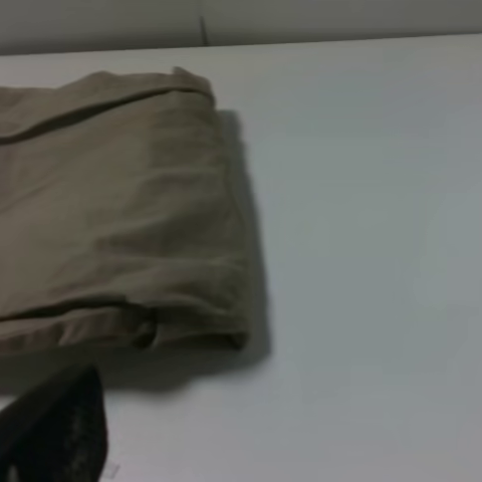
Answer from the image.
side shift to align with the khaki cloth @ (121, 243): 130 millimetres left
